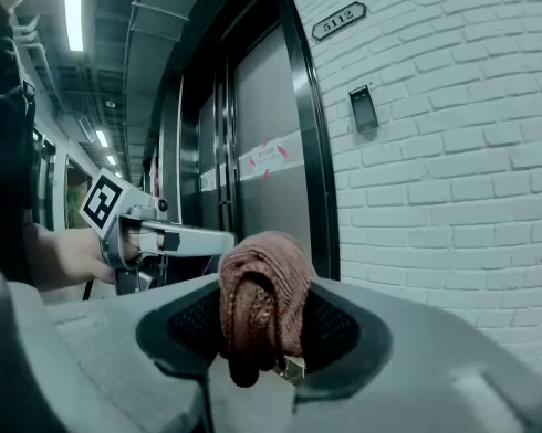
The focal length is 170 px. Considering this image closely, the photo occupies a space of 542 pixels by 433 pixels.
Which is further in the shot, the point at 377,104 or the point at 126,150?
the point at 126,150

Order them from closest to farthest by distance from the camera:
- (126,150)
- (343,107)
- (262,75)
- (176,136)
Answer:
(343,107)
(262,75)
(176,136)
(126,150)

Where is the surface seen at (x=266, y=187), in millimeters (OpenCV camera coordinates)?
(-33, -196, 1108)

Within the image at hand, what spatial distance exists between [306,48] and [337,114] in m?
0.381

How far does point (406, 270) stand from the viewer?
0.440m

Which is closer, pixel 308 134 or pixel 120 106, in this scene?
pixel 308 134

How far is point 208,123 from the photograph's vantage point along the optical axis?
1672 mm

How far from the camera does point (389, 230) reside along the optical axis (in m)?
0.467

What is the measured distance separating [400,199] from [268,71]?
1192 mm

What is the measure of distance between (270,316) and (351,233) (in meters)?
0.559

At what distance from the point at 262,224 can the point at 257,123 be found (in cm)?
74.0

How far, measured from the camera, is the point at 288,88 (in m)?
0.836

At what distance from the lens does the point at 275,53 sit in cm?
85.3

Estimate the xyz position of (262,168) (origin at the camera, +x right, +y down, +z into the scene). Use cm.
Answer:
(-5.6, -32.8, 110.6)

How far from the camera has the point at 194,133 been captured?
6.448 ft

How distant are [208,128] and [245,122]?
2.498 ft

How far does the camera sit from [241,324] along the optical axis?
78 mm

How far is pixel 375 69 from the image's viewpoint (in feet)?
1.239

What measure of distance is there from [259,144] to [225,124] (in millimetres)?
472

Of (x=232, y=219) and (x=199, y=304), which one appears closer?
(x=199, y=304)

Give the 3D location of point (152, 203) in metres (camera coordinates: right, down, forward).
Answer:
(-0.156, -0.013, 0.192)

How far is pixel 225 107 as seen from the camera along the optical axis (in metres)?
1.259

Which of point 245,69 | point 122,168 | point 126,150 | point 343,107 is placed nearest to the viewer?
point 343,107
